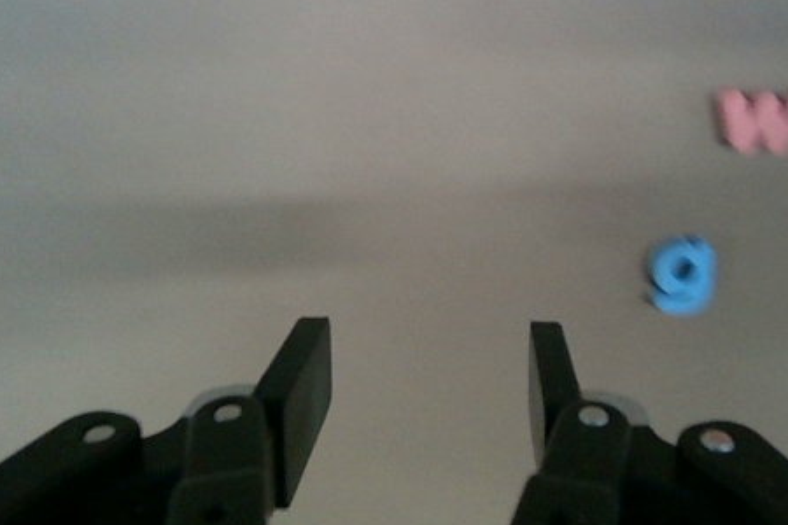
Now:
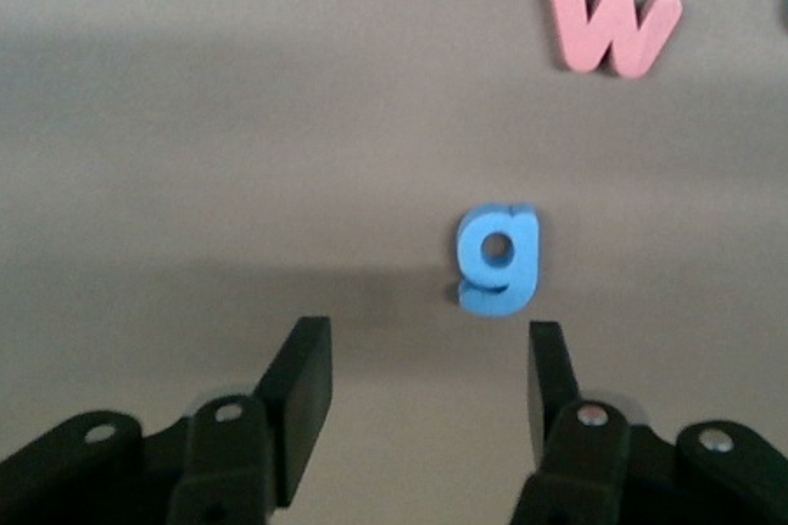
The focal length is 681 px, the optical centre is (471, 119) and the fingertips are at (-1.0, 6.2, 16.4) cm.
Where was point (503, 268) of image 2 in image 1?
[687, 282]
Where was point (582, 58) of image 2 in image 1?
[744, 141]
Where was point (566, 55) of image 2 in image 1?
[734, 139]
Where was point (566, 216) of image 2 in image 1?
[732, 248]
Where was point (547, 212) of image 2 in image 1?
[718, 245]
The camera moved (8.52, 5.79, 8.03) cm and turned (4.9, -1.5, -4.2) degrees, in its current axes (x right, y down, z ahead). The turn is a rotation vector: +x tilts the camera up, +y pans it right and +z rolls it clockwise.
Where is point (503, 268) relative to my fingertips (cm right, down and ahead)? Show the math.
Same point in image 1: (687, 282)
Lens distortion: small
Corrected for the turn = (687, 282) rotated by (-4.9, 1.5, 4.2) degrees = (697, 363)
Disparity in x = 697 - 503 = 194 px
Pixels from centre = 697 - 471 = 226 px
Depth = (focal length · move right - pixels from centre · move ahead) / disparity = (681 · 8.52 - 226 · 8.03) / 194 = (5802.12 - 1814.78) / 194 = 3987.34 / 194 = 20.6 cm
Right of the camera = (x - centre x) · depth / focal length = (503 - 471) · 20.6 / 681 = 1.0 cm
Down from the camera = (y - centre y) · depth / focal length = (268 - 119) · 20.6 / 681 = 4.5 cm
Offset = (right, down, depth) - fingertips = (1.0, 4.5, 20.6) - (-1.0, 6.2, 16.4) = (2.0, -1.7, 4.2) cm
Between the fingers? no
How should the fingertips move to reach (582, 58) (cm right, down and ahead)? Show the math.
Same point in image 1: (744, 141)
Lens distortion: small
Corrected for the turn = (744, 141) rotated by (-4.9, 1.5, 4.2) degrees = (763, 221)
Disparity in x = 763 - 582 = 181 px
Pixels from centre = 763 - 471 = 292 px
Depth = (focal length · move right - pixels from centre · move ahead) / disparity = (681 · 8.52 - 292 · 8.03) / 181 = (5802.12 - 2344.76) / 181 = 3457.36 / 181 = 19.1 cm
Right of the camera = (x - centre x) · depth / focal length = (582 - 471) · 19.1 / 681 = 3.1 cm
Down from the camera = (y - centre y) · depth / focal length = (58 - 119) · 19.1 / 681 = -1.7 cm
Offset = (right, down, depth) - fingertips = (3.1, -1.7, 19.1) - (-1.0, 6.2, 16.4) = (4.1, -7.9, 2.7) cm
Between the fingers? no
